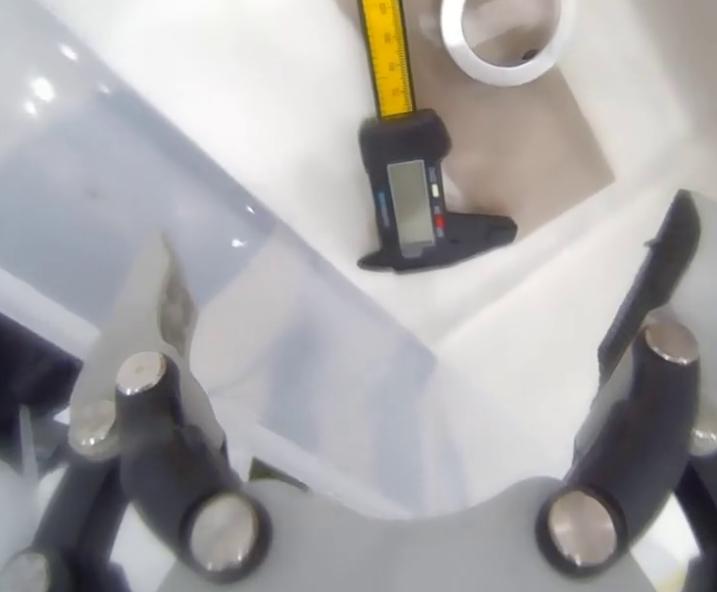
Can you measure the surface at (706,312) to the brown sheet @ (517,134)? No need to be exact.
Approximately 13cm.

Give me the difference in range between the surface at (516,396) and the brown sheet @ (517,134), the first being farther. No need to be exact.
Approximately 10cm.

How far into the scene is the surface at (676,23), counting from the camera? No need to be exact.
Approximately 15cm.

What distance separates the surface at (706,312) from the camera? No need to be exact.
Approximately 7cm.

